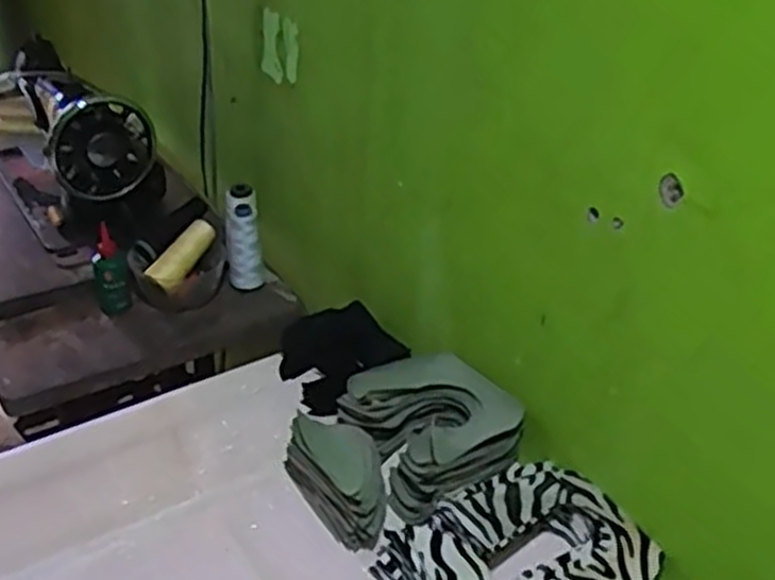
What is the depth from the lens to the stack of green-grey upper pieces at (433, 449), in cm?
81.9
